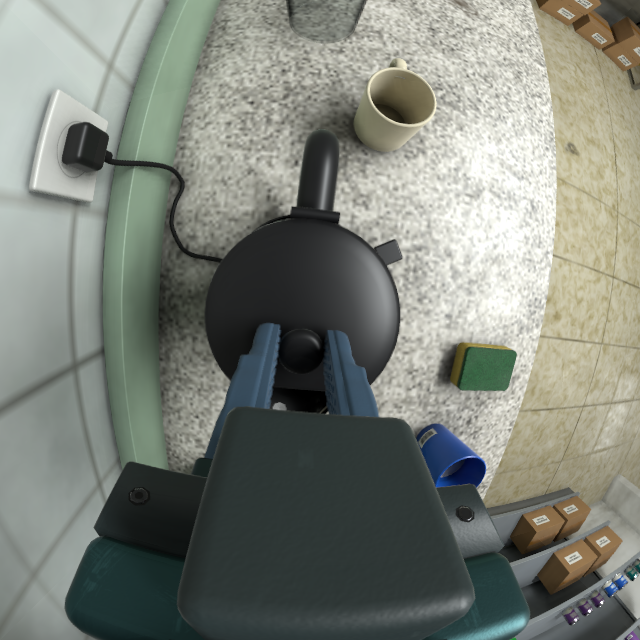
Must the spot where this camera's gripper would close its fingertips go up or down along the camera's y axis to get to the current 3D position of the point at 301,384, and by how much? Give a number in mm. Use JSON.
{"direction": "down", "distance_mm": 27}

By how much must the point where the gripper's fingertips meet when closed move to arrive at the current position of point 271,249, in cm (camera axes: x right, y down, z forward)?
(-1.7, -5.0, 0.0)

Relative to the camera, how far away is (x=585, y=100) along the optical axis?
1.157 m

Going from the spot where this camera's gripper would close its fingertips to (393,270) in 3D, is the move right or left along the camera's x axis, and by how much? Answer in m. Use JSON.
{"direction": "right", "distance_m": 0.106}

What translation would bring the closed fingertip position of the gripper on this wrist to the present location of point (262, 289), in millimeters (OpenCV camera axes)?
(-22, -28, 1)

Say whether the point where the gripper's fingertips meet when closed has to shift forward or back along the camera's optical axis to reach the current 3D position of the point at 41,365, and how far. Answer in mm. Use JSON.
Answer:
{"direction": "forward", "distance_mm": 22}

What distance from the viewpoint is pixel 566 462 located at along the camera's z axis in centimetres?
166.0

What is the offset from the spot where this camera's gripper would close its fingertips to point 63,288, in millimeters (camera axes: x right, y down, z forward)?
(-223, -40, 48)

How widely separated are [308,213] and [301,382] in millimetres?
98

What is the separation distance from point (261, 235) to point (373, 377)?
0.107 metres

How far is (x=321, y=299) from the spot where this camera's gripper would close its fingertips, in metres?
0.025

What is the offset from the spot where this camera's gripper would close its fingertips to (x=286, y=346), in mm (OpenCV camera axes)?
(-7, 2, -12)

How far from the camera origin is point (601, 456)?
1718 mm

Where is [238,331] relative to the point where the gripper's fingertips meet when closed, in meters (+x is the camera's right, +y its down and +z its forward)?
(-0.036, -0.005, 0.005)

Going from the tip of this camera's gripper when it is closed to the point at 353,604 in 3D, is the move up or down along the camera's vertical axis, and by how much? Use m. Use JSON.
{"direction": "down", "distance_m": 0.016}

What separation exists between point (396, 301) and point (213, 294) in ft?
0.351

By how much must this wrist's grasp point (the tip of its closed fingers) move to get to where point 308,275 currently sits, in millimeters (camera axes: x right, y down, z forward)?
(4, -36, 2)

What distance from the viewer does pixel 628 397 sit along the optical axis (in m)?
1.624

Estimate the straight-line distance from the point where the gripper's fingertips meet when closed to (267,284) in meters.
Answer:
0.036

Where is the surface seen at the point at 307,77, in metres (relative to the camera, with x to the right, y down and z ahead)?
(-0.017, -0.332, 0.338)
